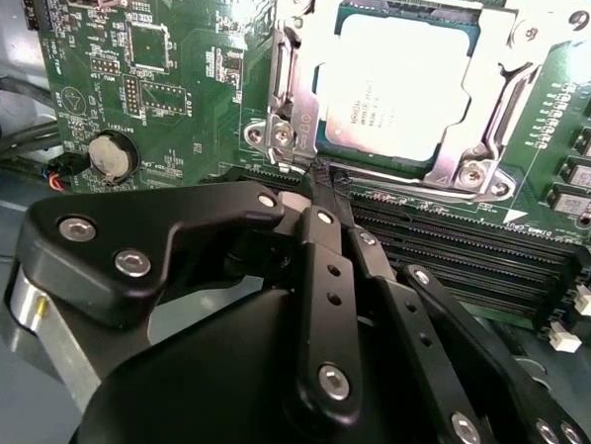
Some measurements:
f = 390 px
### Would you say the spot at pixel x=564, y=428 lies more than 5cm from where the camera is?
Yep

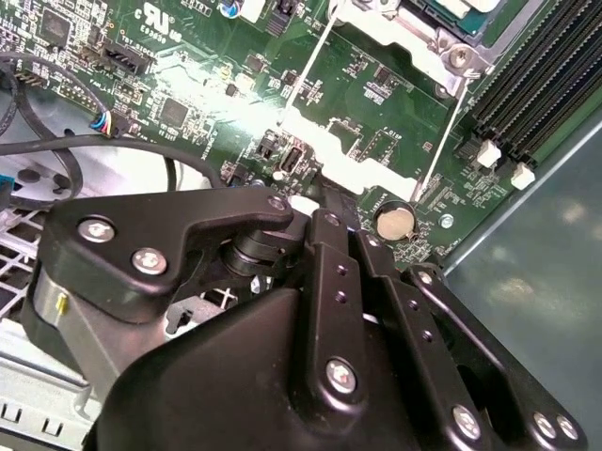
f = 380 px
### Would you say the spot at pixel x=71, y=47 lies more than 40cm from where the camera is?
Nope

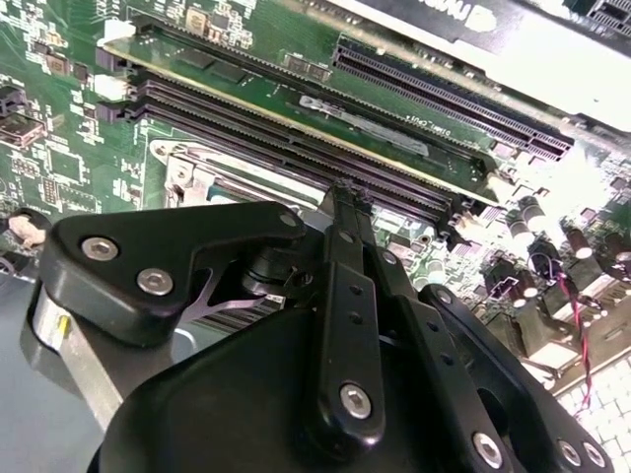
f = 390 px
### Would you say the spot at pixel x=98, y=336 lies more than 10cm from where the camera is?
Nope

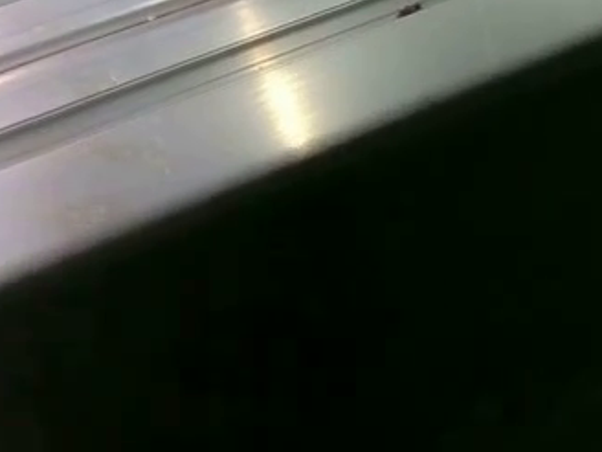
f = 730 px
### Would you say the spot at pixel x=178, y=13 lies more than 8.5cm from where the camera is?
Yep

